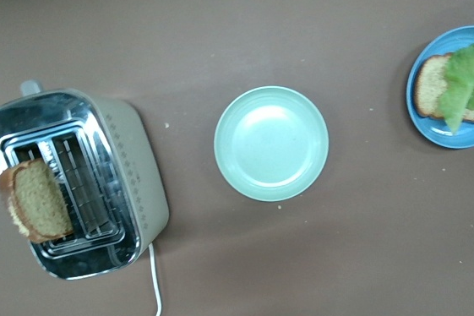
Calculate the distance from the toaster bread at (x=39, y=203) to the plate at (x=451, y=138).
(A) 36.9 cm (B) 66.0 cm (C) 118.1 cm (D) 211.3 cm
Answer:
(B)
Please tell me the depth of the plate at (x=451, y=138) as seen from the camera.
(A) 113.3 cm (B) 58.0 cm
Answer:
(B)
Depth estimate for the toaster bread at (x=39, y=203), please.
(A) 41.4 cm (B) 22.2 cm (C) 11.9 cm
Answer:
(A)
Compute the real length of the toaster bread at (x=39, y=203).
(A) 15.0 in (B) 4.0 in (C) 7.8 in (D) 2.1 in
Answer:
(B)
